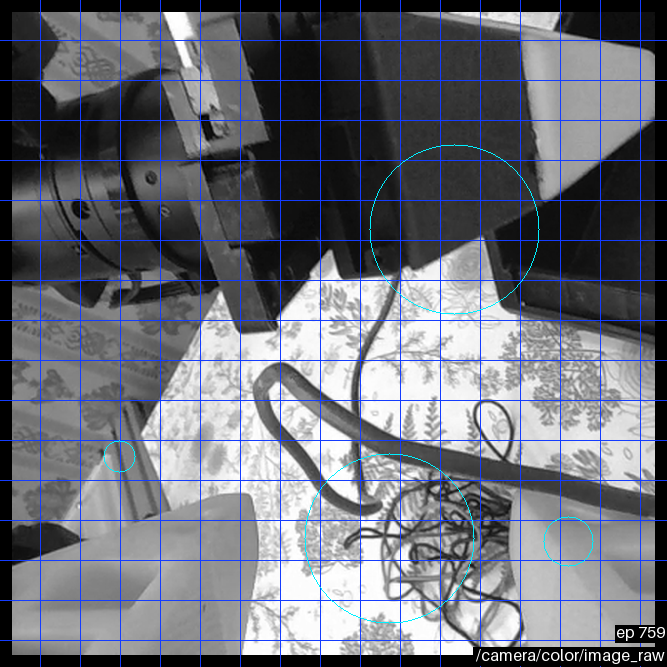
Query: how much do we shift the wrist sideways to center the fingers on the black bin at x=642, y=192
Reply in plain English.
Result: Best guess: 143 millimeters to the right.
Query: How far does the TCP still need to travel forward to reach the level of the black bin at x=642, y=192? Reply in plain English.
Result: About 236 millimeters along the axis.
